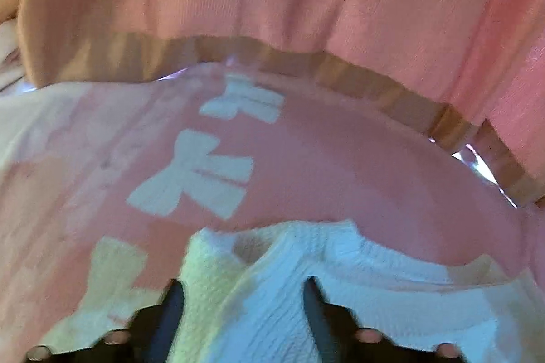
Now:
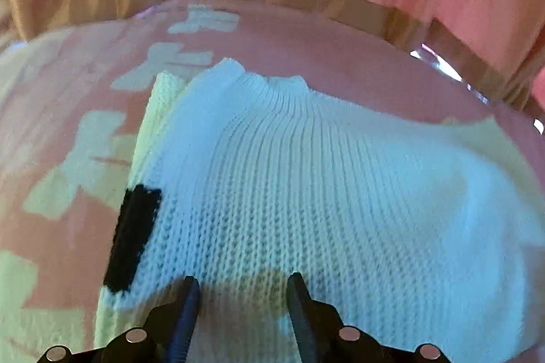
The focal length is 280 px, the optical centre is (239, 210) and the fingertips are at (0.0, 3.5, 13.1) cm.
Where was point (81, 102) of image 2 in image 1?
[96, 217]
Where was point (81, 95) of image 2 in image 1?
[96, 204]
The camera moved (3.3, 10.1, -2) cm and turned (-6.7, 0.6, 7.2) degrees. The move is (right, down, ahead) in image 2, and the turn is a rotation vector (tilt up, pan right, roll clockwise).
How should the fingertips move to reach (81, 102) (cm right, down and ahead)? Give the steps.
Match in image 1: (96, 217)
Lens distortion: too large to triangulate
Depth ≈ 22.5 cm
Right of the camera ≈ -15.3 cm
Down from the camera ≈ -10.4 cm
Offset = (right, down, depth) − fingertips = (-15.3, -10.4, 22.5) − (0.0, 3.5, 13.1) = (-15.3, -13.9, 9.4) cm
Would closing now pinch that exact spot? no
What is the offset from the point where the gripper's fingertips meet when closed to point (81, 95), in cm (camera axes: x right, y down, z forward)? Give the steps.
Match in image 1: (96, 204)
Lens distortion: too large to triangulate
Depth ≈ 23.2 cm
Right of the camera ≈ -15.9 cm
Down from the camera ≈ -11.6 cm
Offset = (right, down, depth) − fingertips = (-15.9, -11.6, 23.2) − (0.0, 3.5, 13.1) = (-15.9, -15.1, 10.1) cm
Would closing now pinch that exact spot? no
